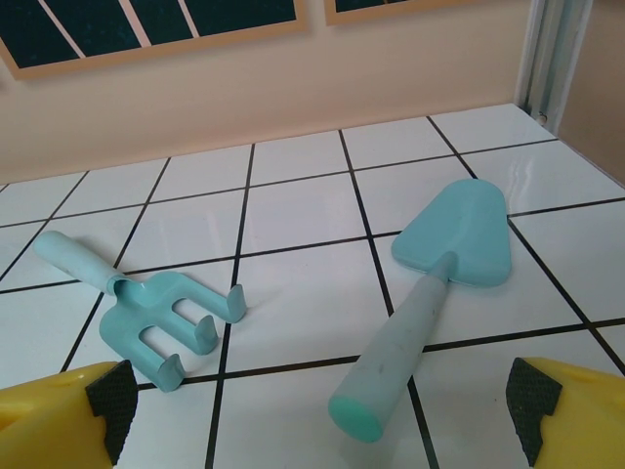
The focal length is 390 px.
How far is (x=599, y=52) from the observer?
1.221ft

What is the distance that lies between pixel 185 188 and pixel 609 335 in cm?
35.2

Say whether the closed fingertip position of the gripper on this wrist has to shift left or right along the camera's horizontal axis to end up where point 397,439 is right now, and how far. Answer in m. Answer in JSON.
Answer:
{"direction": "right", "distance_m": 0.037}

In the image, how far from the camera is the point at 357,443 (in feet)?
0.570

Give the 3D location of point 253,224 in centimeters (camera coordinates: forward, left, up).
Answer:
(32.0, 4.9, 1.2)

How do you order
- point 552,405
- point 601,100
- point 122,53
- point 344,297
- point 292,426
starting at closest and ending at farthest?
point 552,405 < point 292,426 < point 344,297 < point 601,100 < point 122,53

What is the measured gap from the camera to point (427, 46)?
42.8 centimetres

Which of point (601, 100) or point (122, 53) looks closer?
point (601, 100)

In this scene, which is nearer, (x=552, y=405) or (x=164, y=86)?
(x=552, y=405)

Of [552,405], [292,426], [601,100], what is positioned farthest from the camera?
[601,100]

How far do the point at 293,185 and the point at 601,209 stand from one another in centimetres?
24.2

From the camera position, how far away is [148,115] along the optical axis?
45.3cm

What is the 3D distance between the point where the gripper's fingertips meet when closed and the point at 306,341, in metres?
0.131

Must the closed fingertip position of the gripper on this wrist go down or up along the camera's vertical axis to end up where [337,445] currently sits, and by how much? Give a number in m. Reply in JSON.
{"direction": "down", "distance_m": 0.059}

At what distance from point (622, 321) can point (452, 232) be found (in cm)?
10.1

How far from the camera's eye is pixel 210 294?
0.256 meters

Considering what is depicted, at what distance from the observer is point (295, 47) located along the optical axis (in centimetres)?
42.1

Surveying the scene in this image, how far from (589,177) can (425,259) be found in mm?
168

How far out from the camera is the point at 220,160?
0.423m

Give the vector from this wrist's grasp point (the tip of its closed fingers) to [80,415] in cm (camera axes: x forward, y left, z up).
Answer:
(-2.0, 4.7, 0.0)

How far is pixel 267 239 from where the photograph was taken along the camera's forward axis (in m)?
0.300

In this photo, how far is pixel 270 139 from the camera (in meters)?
0.475

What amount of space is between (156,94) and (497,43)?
0.391 meters

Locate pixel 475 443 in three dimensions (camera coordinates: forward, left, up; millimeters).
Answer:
(167, -71, -89)

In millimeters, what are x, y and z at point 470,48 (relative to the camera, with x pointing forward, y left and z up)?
(431, -178, 214)

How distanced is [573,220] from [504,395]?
0.153m

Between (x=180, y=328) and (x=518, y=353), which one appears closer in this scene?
(x=518, y=353)
